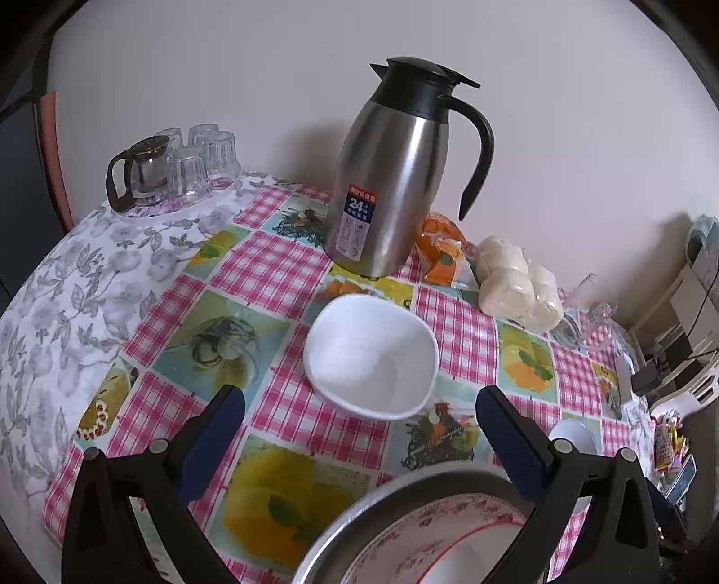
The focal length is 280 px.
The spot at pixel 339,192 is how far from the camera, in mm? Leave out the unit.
302

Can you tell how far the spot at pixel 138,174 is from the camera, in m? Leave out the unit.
0.318

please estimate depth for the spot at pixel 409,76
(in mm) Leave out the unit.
195

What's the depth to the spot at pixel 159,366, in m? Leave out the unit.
0.220

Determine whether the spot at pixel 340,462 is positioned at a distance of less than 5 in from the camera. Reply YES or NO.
NO

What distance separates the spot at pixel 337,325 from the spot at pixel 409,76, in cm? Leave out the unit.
25.9

